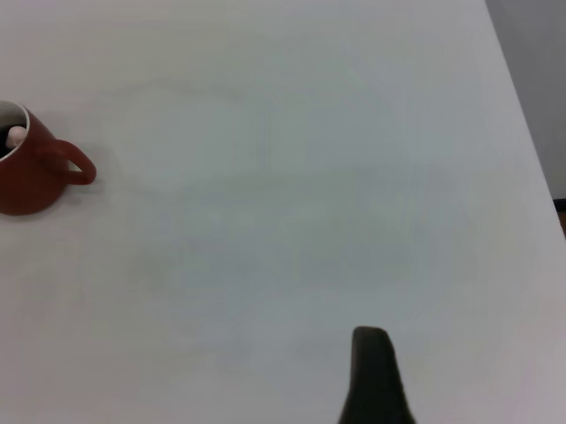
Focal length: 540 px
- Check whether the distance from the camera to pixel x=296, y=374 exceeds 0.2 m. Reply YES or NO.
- YES
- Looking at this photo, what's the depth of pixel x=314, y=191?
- about 54.7 cm
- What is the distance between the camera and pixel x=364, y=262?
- about 50.8 cm
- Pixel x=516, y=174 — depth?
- about 54.8 cm
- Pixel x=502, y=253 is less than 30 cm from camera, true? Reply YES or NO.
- NO
